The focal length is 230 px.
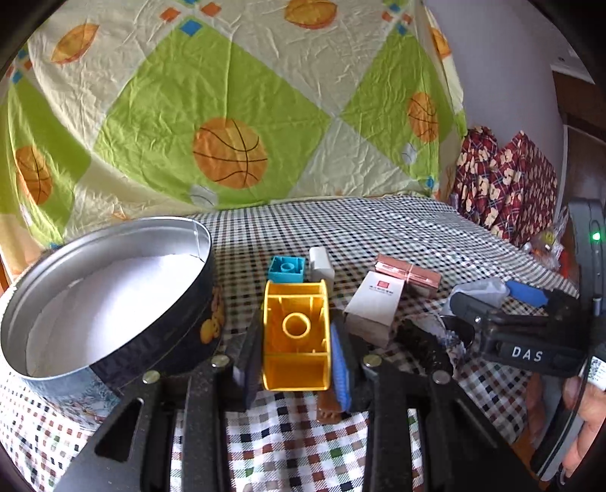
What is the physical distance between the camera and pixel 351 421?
121mm

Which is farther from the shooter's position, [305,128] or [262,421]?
[305,128]

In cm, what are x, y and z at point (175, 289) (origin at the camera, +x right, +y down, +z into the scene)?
(-13.5, 3.4, 23.5)

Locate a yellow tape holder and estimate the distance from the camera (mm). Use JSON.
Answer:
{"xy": [295, 337], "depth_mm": 106}

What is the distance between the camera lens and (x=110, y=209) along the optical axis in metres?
0.390

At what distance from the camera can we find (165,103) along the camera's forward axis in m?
0.324

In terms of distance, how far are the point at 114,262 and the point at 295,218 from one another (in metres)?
0.340

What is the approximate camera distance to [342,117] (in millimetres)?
465

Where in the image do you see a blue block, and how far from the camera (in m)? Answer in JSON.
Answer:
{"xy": [286, 269], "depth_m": 0.224}

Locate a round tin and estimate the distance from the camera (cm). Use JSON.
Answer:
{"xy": [113, 299], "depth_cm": 21.0}

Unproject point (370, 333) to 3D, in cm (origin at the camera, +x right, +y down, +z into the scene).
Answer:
(6.1, 6.2, 17.6)

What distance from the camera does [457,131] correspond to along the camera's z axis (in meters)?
0.606

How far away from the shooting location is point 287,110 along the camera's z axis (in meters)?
0.420

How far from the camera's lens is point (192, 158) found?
1.331 feet

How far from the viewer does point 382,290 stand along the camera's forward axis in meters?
0.207

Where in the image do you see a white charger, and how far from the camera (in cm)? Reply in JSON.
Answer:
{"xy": [321, 267], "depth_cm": 22.4}

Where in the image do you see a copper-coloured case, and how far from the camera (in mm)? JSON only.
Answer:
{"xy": [409, 274], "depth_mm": 218}

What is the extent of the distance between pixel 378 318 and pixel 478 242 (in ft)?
1.257

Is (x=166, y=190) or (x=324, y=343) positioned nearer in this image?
(x=324, y=343)

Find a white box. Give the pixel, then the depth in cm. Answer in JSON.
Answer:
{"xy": [375, 303], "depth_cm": 19.1}

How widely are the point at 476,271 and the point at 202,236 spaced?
0.390 m

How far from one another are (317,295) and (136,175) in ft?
1.575

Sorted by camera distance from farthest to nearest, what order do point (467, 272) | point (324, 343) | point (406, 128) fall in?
1. point (406, 128)
2. point (467, 272)
3. point (324, 343)
